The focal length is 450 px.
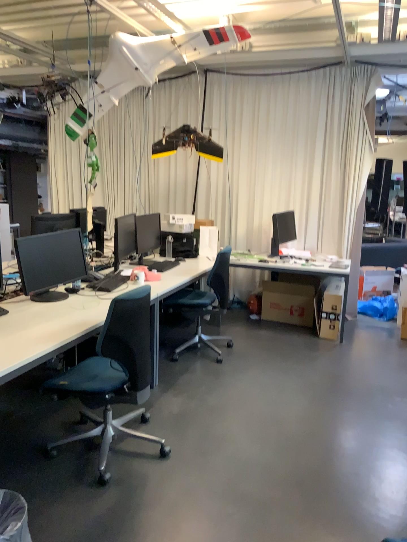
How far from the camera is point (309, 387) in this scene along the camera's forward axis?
347 cm

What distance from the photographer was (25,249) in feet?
9.57

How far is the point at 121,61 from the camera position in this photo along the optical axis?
12.3 feet

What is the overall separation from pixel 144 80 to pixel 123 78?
20cm

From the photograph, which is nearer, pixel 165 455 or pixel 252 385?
pixel 165 455

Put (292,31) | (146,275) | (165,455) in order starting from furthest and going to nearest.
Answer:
(292,31)
(146,275)
(165,455)

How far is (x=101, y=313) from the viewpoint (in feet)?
8.92

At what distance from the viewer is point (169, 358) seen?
390 centimetres

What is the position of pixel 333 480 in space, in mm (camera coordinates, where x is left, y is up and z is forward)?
(-678, -1117, 2385)

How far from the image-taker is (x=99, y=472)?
7.64ft

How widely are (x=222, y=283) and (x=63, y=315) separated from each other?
1.99 m

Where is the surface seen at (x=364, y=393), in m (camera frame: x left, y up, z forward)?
(-1.20, -0.94, 3.39)

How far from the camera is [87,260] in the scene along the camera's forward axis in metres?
3.51

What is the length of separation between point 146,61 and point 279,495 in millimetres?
3405

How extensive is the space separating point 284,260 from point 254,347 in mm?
1006

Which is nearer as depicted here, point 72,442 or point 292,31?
point 72,442

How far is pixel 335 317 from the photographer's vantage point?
14.9 ft

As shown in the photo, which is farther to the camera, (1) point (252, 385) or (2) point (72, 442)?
(1) point (252, 385)

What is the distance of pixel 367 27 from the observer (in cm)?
419

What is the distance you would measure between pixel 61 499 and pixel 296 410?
162cm

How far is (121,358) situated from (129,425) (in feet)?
2.03

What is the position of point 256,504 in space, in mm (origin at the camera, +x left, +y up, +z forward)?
(-252, -1137, 2186)

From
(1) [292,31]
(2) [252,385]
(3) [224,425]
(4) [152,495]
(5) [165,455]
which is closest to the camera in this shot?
(4) [152,495]
